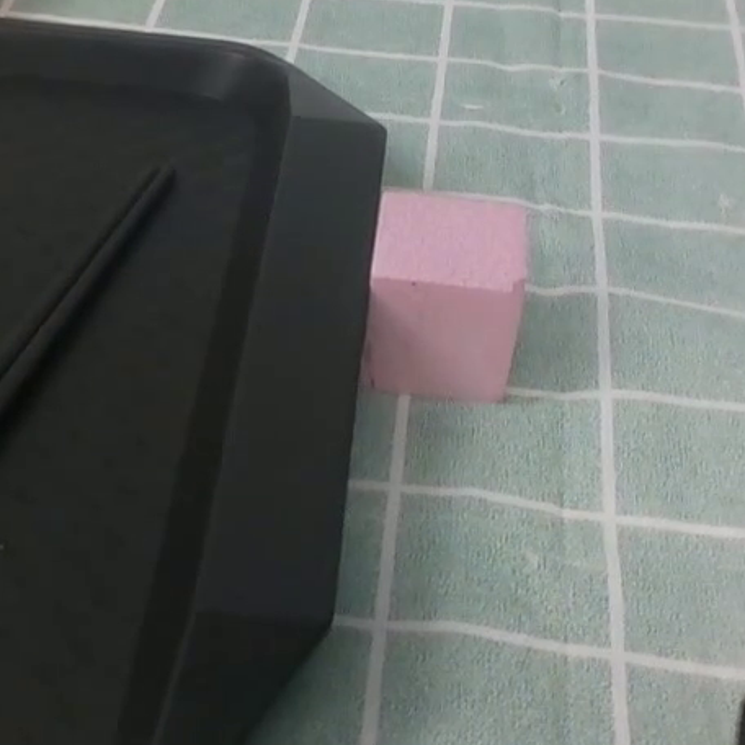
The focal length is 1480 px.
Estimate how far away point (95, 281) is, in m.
0.364
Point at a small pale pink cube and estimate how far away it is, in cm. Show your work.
Pixel: (448, 258)
Edges: (434, 398), (458, 196)
Size in pixels = sqrt((458 - 434)^2 + (398 - 196)^2) = 203 px
True size ≈ 4.7 cm
Distance from the camera = focal length * true size / size in pixels = 1480 * 4.7 / 203 = 34.3 cm
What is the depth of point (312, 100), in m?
0.392
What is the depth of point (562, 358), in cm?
35.8
